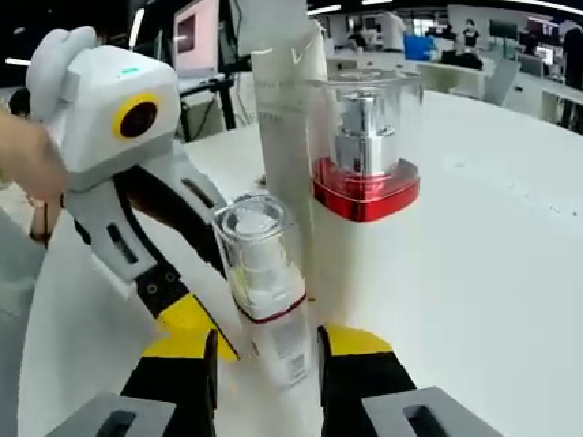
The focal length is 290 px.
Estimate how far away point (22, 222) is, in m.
0.54
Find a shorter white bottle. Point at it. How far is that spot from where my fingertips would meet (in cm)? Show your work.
Where the fingertips would meet: pixel (291, 321), depth ≈ 12.8 cm
Shorter white bottle: pixel (255, 229), depth ≈ 10.3 cm
Forward = object depth − fingertip depth = 10.3 − 12.8 = -2.5 cm
Right of the fingertips ≈ -1.6 cm
Down from the fingertips ≈ -4.6 cm
Straight-line distance = √(forward² + right² + down²) = √((-2.5)² + (-1.6)² + (-4.6)²) = 5.5 cm
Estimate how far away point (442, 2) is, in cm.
364.8
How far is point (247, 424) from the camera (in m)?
0.14
